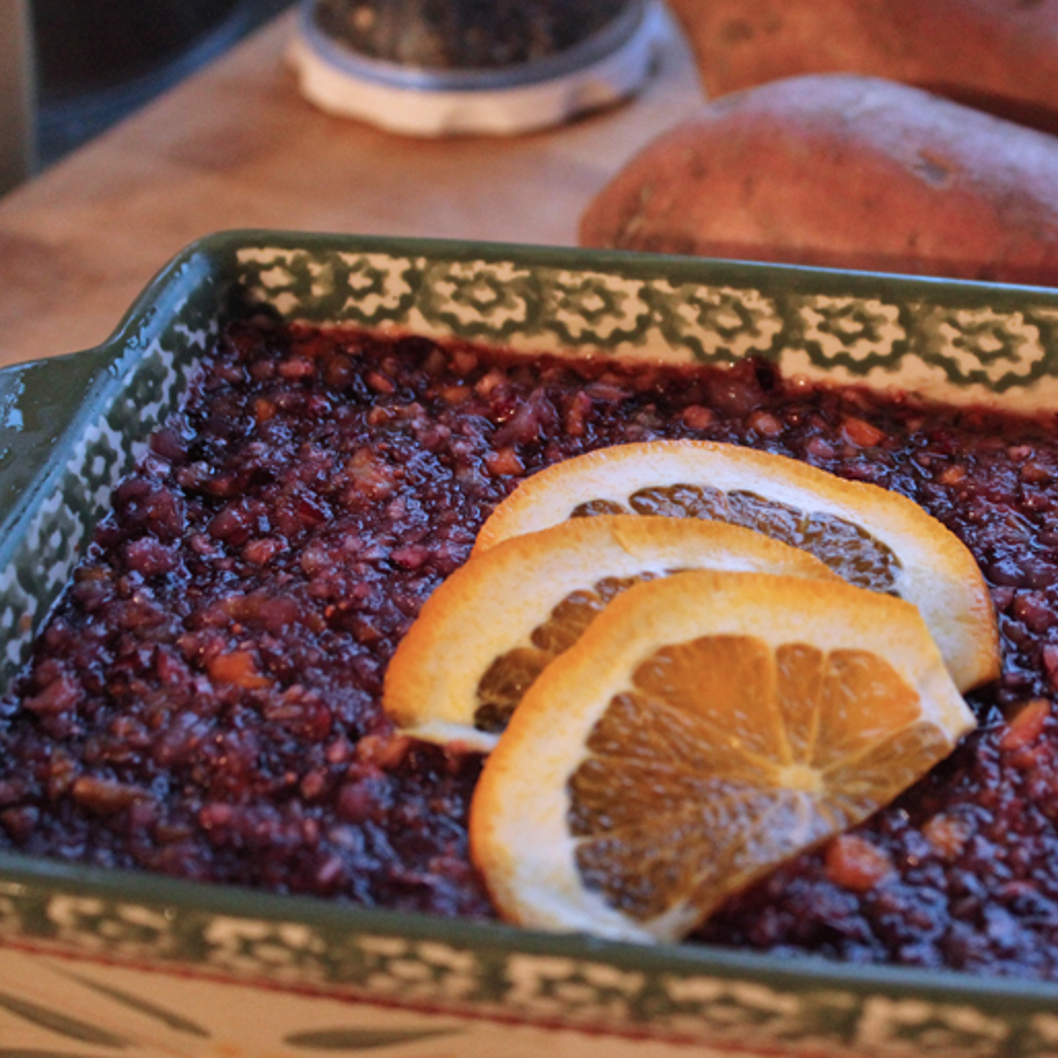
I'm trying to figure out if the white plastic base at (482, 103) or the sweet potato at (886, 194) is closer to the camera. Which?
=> Looks like the sweet potato.
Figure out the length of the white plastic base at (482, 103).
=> Maybe 0.091 metres.
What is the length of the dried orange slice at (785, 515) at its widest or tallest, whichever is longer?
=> My estimate is 0.086 metres.
